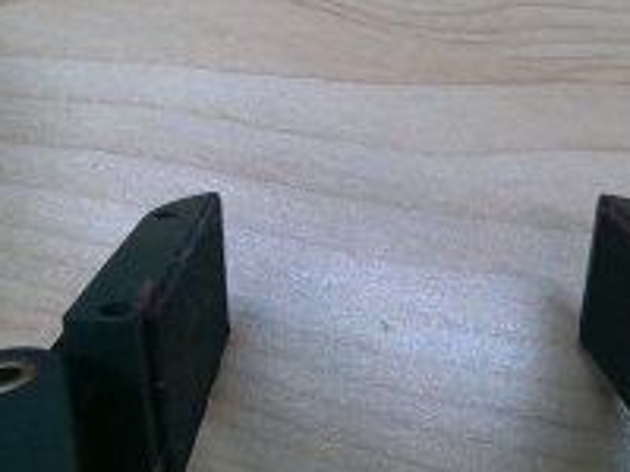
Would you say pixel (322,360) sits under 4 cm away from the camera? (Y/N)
N
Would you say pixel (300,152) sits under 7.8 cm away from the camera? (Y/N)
N
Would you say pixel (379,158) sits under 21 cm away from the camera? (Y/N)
Y
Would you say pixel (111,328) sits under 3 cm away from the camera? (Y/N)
N
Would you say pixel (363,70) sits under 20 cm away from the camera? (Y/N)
Y
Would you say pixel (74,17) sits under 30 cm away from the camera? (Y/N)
Y
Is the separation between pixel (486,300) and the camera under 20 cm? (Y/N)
Y
